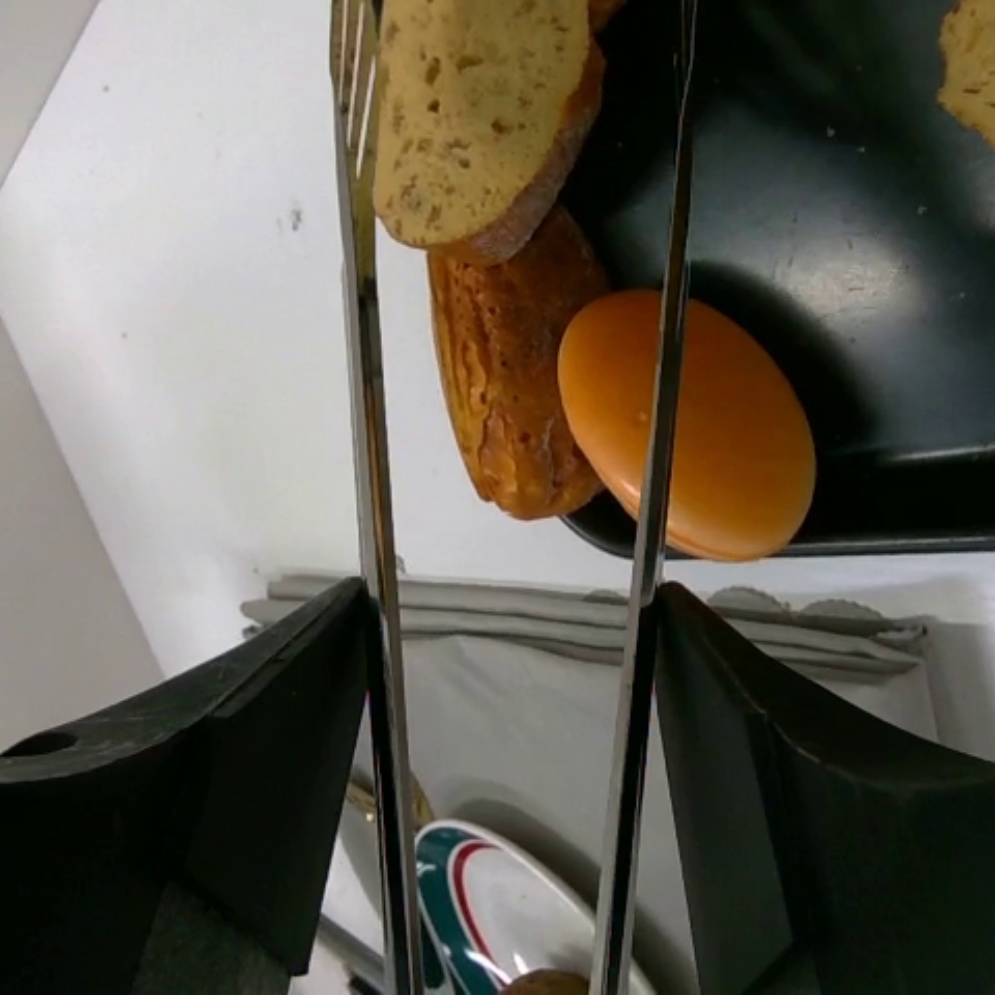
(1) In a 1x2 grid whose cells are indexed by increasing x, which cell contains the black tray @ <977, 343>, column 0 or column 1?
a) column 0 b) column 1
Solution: b
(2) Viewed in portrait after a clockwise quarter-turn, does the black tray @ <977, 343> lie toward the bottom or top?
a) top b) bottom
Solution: b
